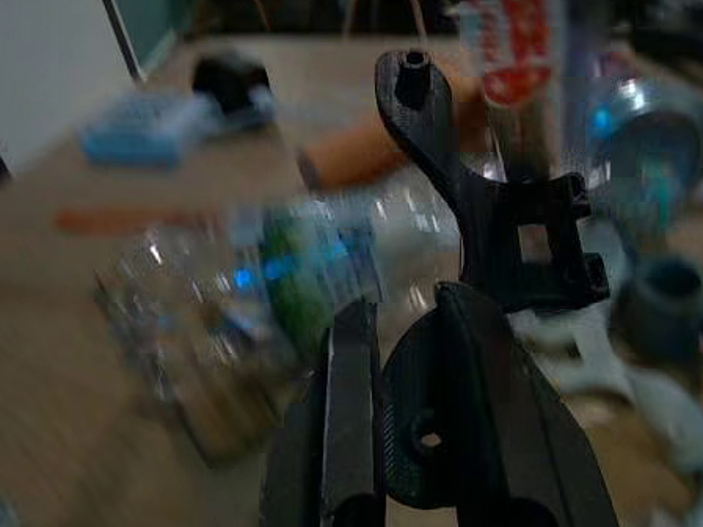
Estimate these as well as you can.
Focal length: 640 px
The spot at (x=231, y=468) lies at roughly 26.5 cm from the camera.
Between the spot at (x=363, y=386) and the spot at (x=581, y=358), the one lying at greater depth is the spot at (x=581, y=358).
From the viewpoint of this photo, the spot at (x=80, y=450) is 28.2 cm away.
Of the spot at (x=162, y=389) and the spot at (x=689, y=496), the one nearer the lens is the spot at (x=689, y=496).
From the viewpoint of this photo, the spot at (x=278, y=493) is 7.4 cm away.
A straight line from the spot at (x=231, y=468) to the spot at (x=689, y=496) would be 17.0 cm long.
